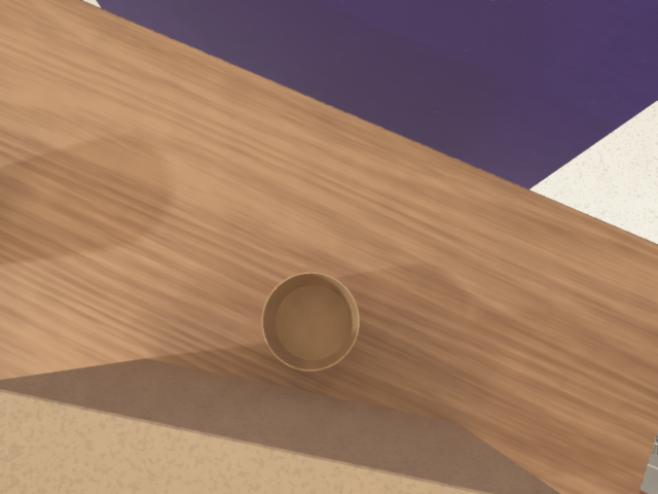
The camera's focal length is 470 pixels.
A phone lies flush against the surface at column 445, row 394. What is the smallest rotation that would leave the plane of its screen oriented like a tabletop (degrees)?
0

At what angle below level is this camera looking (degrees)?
80

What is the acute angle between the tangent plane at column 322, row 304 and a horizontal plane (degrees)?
0

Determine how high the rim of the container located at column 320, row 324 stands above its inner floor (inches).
2.0

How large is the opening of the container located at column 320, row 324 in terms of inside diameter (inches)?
2.5

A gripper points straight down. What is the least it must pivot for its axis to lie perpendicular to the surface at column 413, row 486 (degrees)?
0

